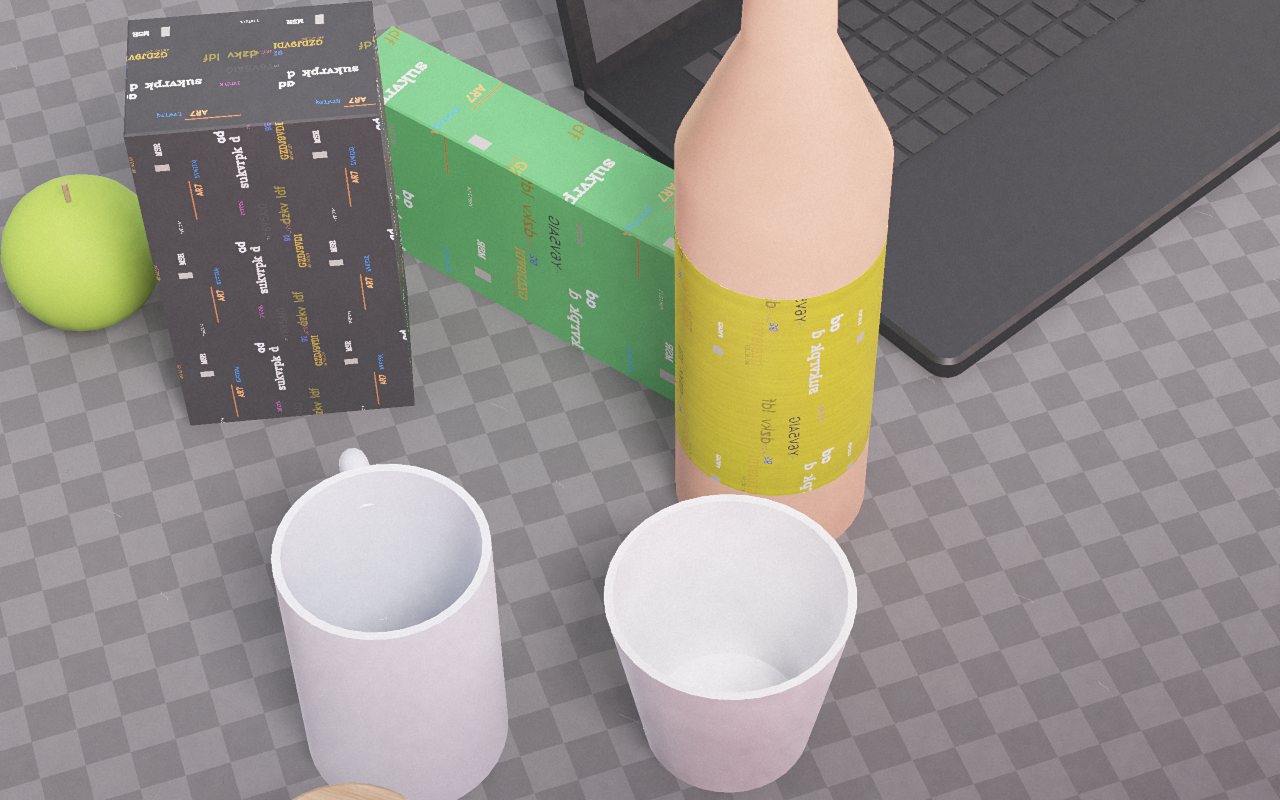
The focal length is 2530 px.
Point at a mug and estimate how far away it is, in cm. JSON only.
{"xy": [386, 578], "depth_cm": 93.2}
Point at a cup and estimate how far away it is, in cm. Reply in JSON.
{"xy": [729, 632], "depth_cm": 95.4}
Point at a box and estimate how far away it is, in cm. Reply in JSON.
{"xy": [533, 209], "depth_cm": 102.0}
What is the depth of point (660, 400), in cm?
104.8
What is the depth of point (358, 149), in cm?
93.4
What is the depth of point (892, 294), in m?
1.069
